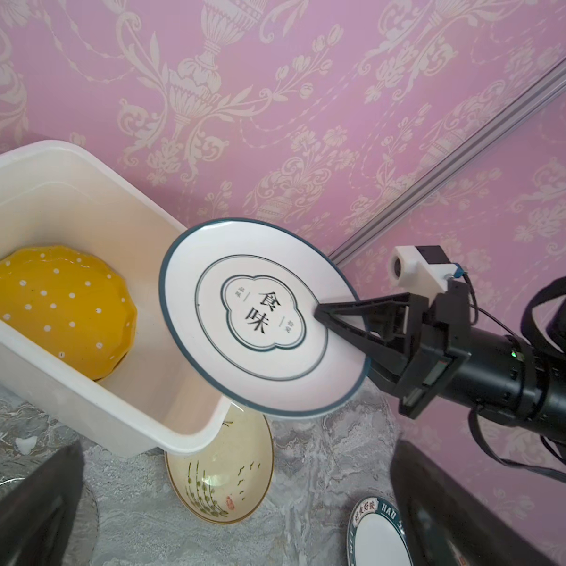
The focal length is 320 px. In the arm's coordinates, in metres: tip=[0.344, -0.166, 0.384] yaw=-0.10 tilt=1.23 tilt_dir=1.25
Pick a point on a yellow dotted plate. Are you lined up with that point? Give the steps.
Yellow dotted plate: pixel (54, 306)
Going straight down, the gripper lands at: (44, 539)
Offset right in the picture: about -0.073 m (measured parallel to the ground, though from here the point appears right of the landing spot)
Offset up in the picture: about 0.232 m
Picture right, in the arm's axes = (cos(yaw), sin(yaw)) = (cos(-0.10), sin(-0.10)) = (0.995, -0.100)
Picture up, in the arm's axes = (-sin(yaw), cos(yaw)) = (0.100, 0.995)
Move = offset right * picture right + offset up * picture up = -0.073 * (0.995, -0.100) + 0.232 * (0.100, 0.995) = (-0.049, 0.238) m
Goal = tip + move = (0.344, -0.166) + (-0.049, 0.238) = (0.295, 0.072) m
Length of the move = sqrt((-0.049)^2 + 0.238^2) = 0.243 m
Lined up (within 0.02 m)? 0.243 >= 0.02, so no
